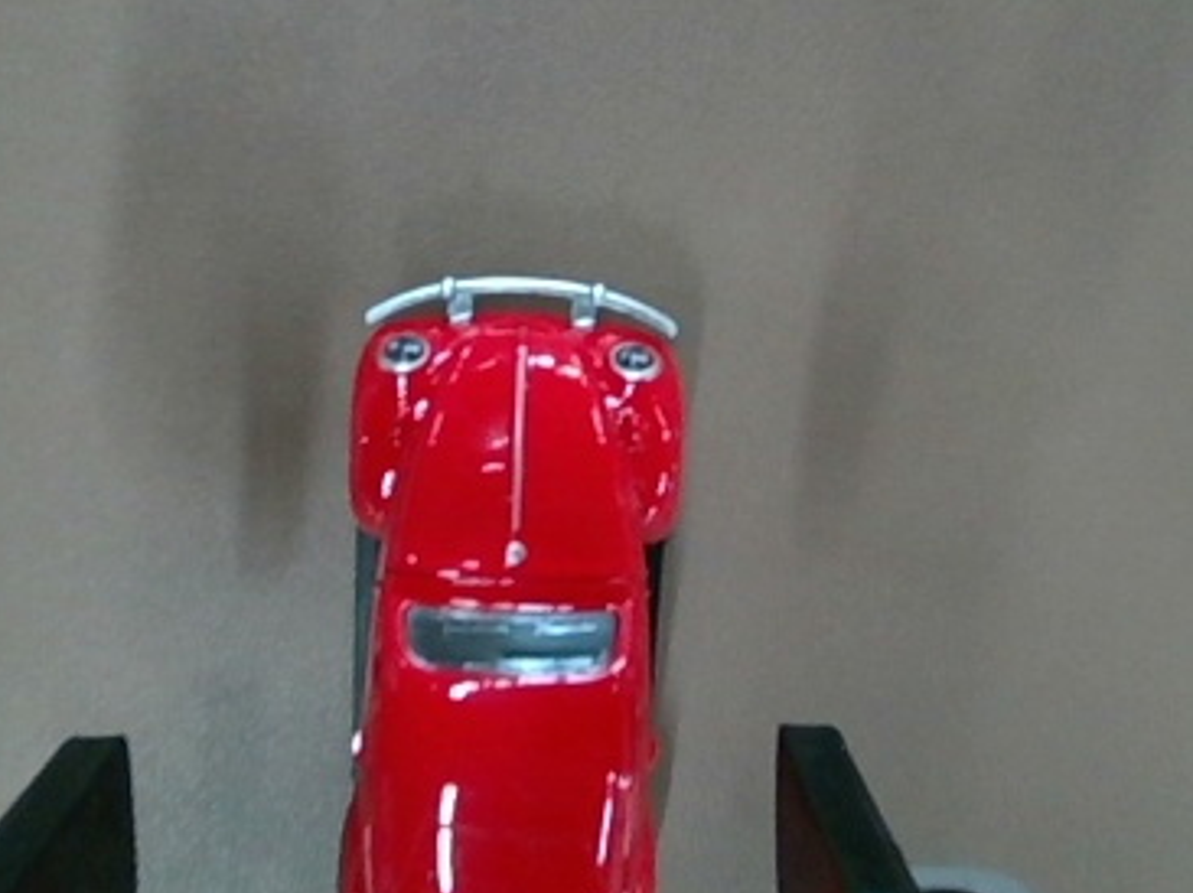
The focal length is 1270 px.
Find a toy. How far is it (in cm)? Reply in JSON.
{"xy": [516, 425], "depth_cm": 15.7}
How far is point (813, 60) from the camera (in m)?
0.18
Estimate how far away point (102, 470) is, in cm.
18.0
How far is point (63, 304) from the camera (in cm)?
17.7
